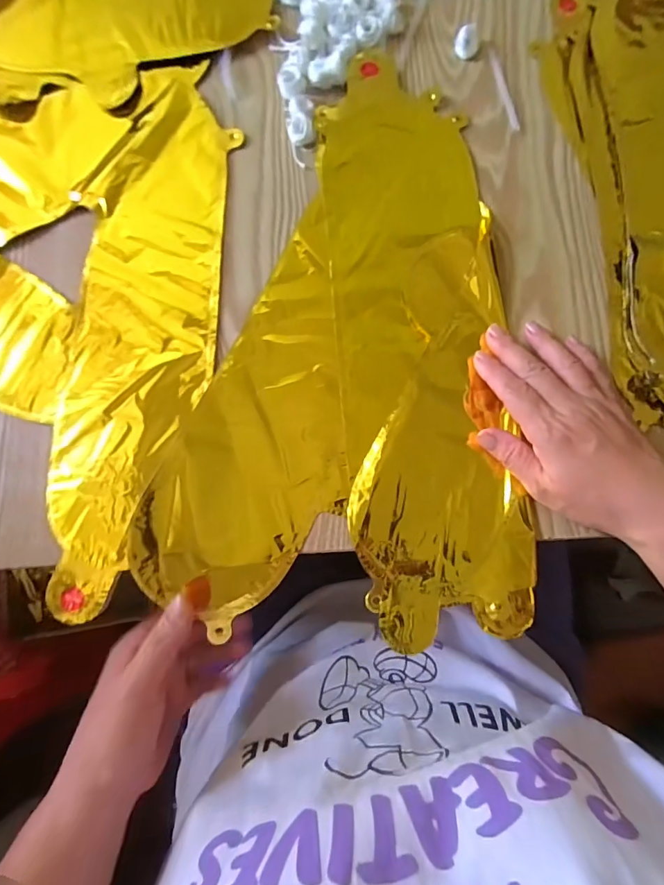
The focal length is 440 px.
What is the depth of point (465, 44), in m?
0.358
